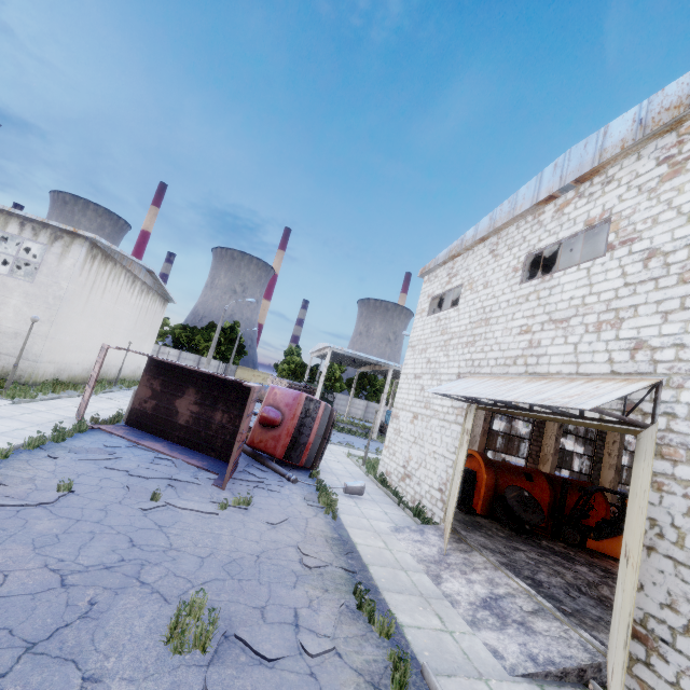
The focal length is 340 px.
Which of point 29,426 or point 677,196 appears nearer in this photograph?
point 677,196

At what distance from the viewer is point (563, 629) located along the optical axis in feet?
21.7

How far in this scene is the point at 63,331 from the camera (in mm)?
18078

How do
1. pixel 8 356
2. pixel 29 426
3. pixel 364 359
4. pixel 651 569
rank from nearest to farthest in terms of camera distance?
pixel 651 569 < pixel 29 426 < pixel 8 356 < pixel 364 359

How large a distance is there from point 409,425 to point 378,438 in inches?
803

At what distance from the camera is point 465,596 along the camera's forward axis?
24.5 feet

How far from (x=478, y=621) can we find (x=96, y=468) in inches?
387

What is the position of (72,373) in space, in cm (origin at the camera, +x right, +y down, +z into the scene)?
(-1595, 167, 2022)

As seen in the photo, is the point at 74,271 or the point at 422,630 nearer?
the point at 422,630

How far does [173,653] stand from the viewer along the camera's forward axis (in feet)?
13.5

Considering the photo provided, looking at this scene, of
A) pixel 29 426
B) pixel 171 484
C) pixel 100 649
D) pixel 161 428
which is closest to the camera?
pixel 100 649

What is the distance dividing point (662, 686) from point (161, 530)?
880cm

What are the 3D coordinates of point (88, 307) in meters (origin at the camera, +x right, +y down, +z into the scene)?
(-14.73, -2.14, 19.84)

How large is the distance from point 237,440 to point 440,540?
21.7ft

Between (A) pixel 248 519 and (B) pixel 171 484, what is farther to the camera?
(B) pixel 171 484

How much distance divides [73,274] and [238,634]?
19.3 meters

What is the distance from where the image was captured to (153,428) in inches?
542

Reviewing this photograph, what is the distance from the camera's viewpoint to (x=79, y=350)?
20.2m

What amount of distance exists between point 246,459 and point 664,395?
13.3 metres

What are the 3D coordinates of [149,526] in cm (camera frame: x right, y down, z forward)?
(-399, 371, 704)

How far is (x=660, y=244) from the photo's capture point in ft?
23.4

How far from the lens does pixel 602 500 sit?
1519cm

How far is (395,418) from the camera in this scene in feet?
57.1
